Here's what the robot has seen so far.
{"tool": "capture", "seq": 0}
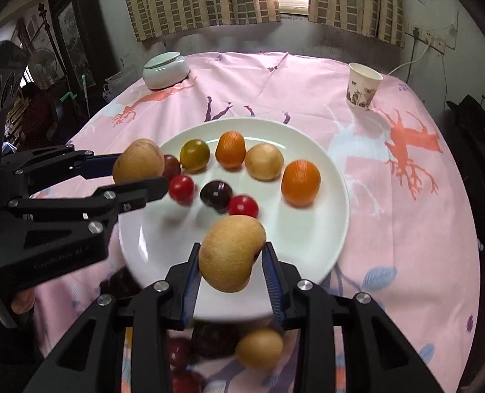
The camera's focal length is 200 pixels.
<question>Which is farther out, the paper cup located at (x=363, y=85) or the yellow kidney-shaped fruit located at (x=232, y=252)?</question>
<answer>the paper cup</answer>
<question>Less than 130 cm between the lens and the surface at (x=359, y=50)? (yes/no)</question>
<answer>yes</answer>
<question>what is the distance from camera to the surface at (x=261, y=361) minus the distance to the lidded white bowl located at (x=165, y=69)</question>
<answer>about -30.8 cm</answer>
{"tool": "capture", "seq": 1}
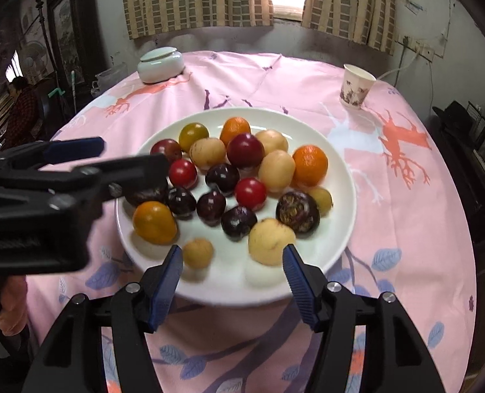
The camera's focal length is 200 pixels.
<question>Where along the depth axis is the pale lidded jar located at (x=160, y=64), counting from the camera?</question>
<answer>about 41.0 cm</answer>
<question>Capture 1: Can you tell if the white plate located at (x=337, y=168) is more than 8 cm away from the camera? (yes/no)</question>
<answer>yes</answer>
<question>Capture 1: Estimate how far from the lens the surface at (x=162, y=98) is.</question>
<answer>about 36.6 cm</answer>
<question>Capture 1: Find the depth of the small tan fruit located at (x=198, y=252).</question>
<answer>about 15.5 cm</answer>
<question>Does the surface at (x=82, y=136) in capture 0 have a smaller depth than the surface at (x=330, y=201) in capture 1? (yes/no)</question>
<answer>no</answer>
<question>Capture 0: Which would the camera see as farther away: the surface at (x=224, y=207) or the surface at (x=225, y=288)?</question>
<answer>the surface at (x=224, y=207)</answer>
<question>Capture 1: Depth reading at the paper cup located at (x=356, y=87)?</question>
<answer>about 30.2 cm</answer>
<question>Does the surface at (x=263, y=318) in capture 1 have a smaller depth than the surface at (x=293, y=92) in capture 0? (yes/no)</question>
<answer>yes</answer>
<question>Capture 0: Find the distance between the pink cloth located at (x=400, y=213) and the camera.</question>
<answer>about 19.5 cm</answer>
